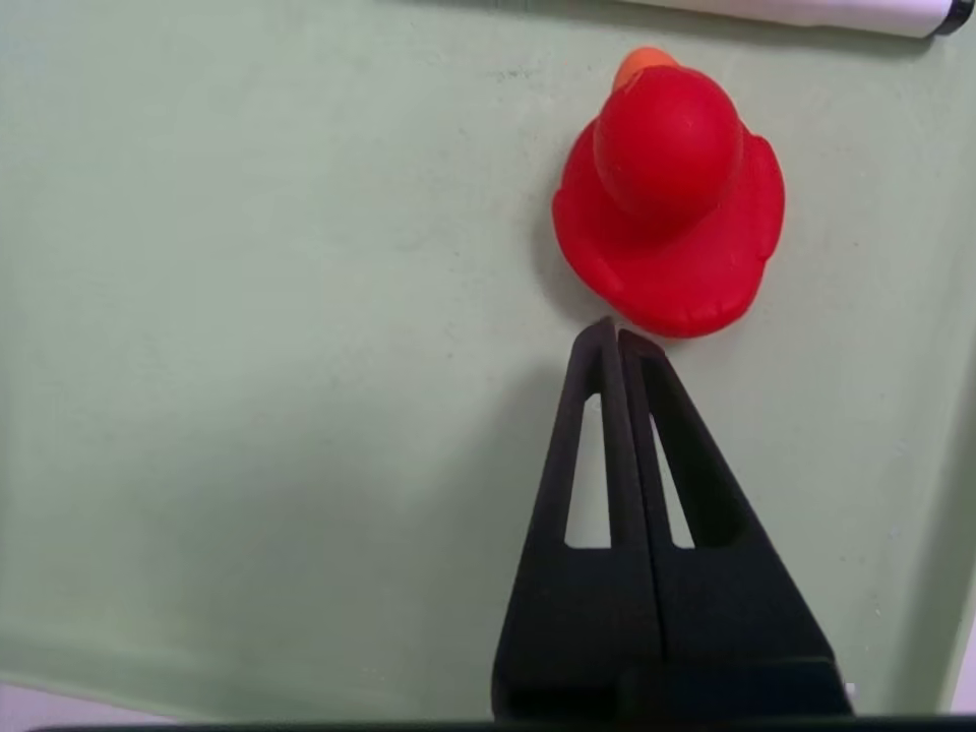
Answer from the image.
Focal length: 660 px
Query: Edge to edge, how wide is the duck in cm? Digits only.
Result: 4.5
Query: Guess how far the duck is from the lens. (Unit: cm) Digits only.
Result: 11.0
